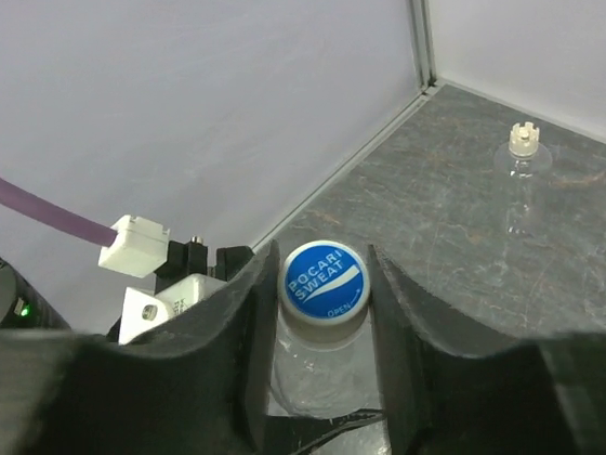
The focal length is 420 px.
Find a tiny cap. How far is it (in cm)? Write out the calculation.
Location: (524, 135)
Edges: (522, 156), (525, 123)
Size in the image = √((525 − 522)² + (156 − 123)²) = 33 px
Real size ≈ 4.0 cm
Depth = focal length × real size ÷ size in the image = 420 × 4.0 ÷ 33 = 50.9 cm
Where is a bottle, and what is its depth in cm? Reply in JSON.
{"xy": [522, 159], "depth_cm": 51.7}
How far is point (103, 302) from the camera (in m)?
0.657
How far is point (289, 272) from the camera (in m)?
0.131
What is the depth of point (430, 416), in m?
0.063
